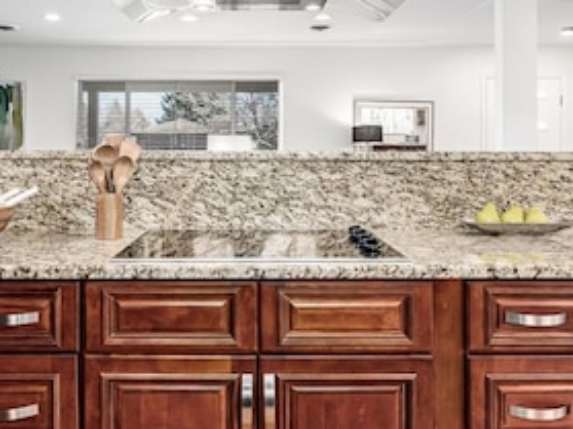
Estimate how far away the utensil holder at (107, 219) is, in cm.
232.6
